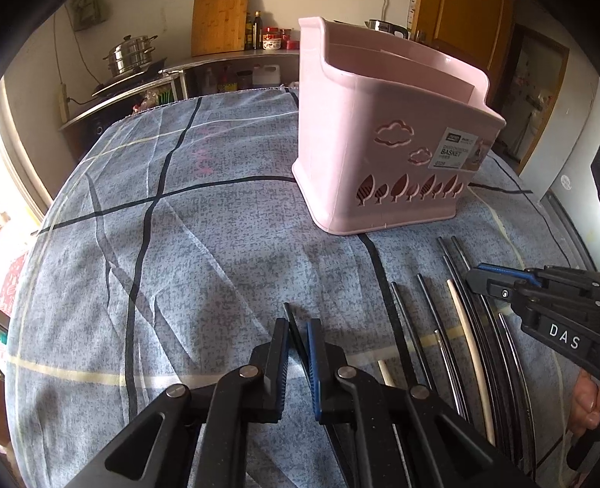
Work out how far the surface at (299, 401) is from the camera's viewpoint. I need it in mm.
It's roughly 99 millimeters from the lens.
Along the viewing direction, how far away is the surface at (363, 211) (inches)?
Looks like 6.4 inches.
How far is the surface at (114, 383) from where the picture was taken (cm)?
9.0 centimeters, roughly.
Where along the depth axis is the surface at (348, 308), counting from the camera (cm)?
It's 13.2 centimeters away.
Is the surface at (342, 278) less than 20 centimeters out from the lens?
Yes
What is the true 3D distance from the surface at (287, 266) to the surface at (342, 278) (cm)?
approx 3.5 centimeters
